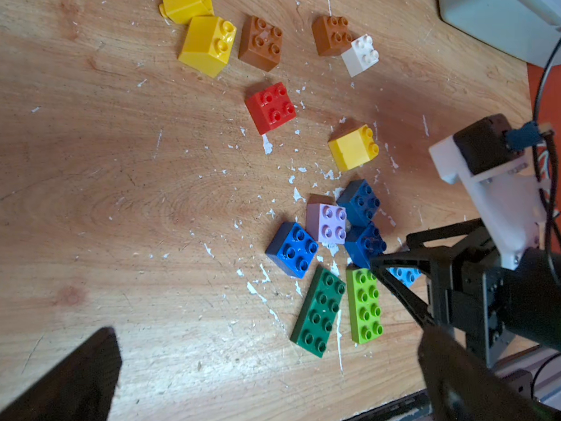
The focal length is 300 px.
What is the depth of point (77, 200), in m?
0.193
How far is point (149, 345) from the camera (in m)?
0.204
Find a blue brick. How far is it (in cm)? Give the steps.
Pixel: (293, 247)
Edges: (281, 268), (305, 230)
Apparent size = sqrt((305 - 281)**2 + (268 - 230)**2) = 45 px
Actual size ~ 3.6 cm
Distance from the camera = focal length * actual size / apparent size = 300 * 3.6 / 45 = 24.0 cm
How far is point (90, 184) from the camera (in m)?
0.198
